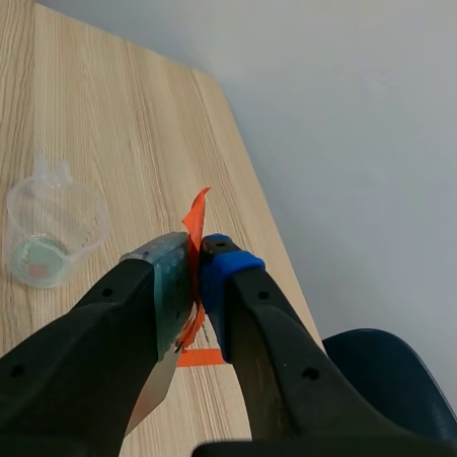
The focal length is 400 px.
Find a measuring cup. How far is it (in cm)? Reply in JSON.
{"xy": [59, 220], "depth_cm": 43.2}
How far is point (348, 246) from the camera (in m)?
1.085
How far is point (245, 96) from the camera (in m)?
0.914
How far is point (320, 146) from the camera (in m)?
0.937
